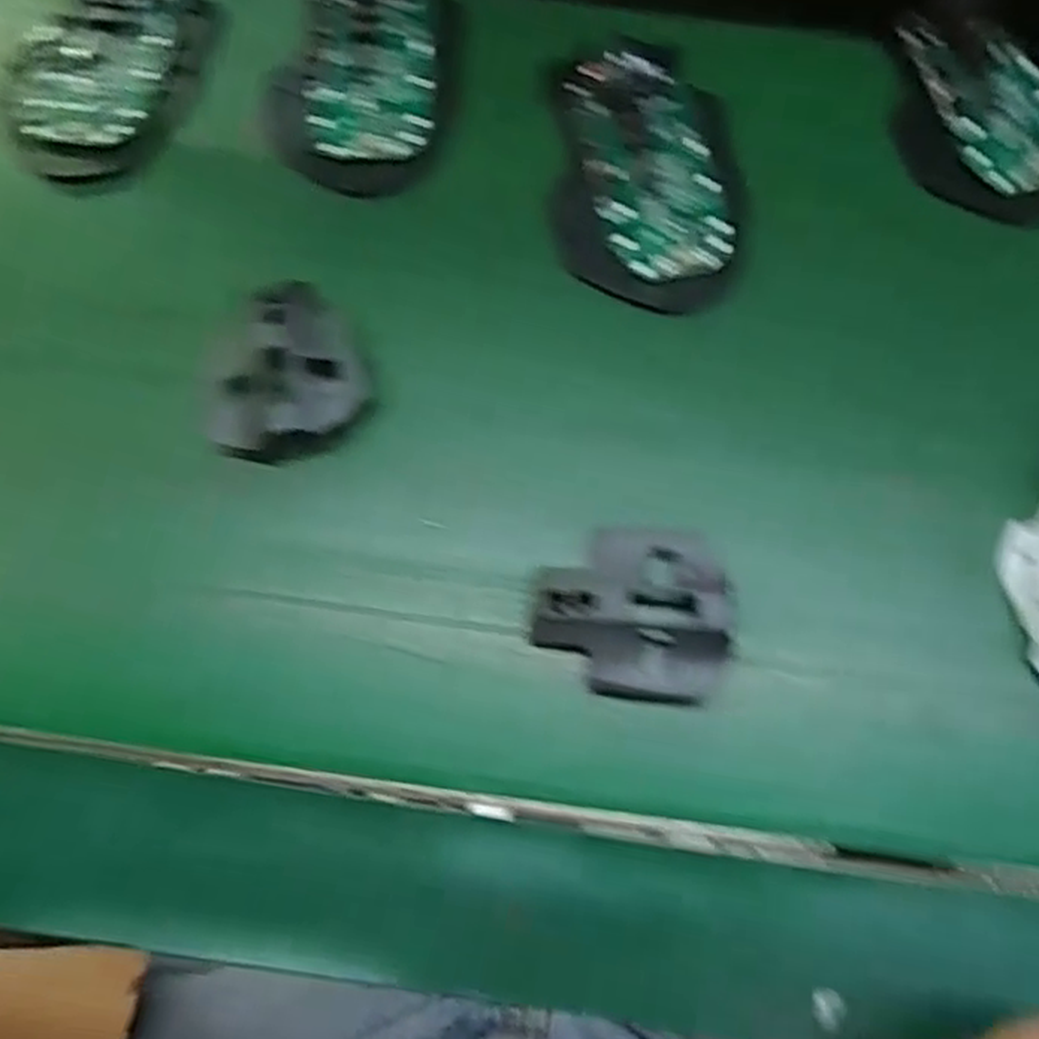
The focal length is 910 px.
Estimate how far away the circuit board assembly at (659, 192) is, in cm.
34.6
